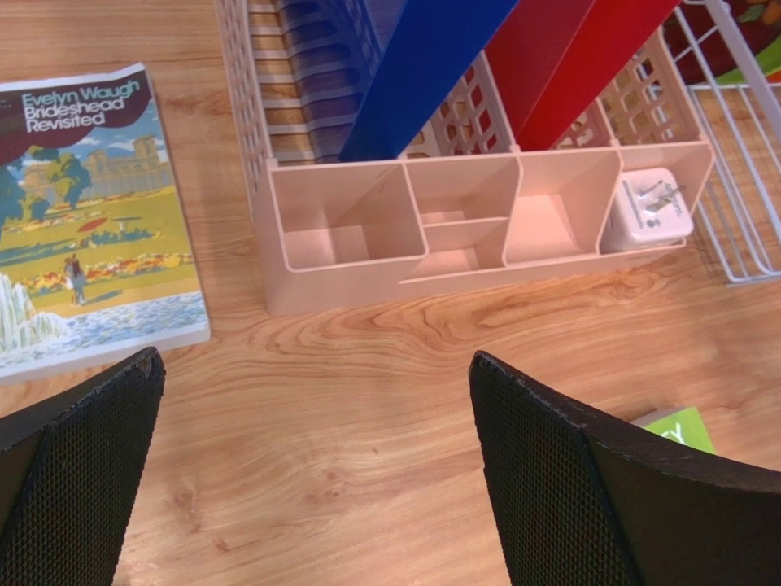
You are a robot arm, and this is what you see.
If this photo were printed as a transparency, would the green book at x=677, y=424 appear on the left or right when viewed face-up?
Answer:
Right.
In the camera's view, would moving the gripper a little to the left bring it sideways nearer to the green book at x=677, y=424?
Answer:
No.
